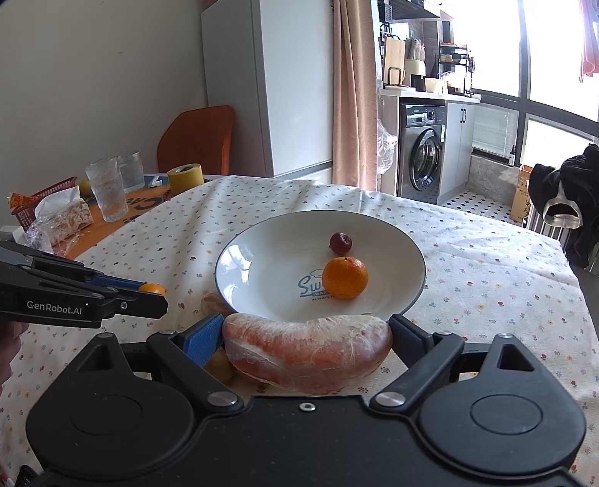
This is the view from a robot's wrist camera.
How far away does the spot at (x=425, y=207) sit from the point where this was shot in metres?
Answer: 0.450 m
How far from the camera would you say the pomelo segment at pixel (x=306, y=351) is in metres?
Answer: 0.107 m
Between the plate at pixel (x=260, y=301) and the pomelo segment at pixel (x=306, y=351), what's the distance in metres?
Answer: 0.169 m
Range to the plate at pixel (x=260, y=301) in metres?
Answer: 0.271 m
Compared with the spot at (x=309, y=117), is the spot at (x=314, y=200) closer to the camera?
Answer: yes
So which is further, the spot at (x=509, y=392) or the spot at (x=328, y=137)?
Answer: the spot at (x=328, y=137)
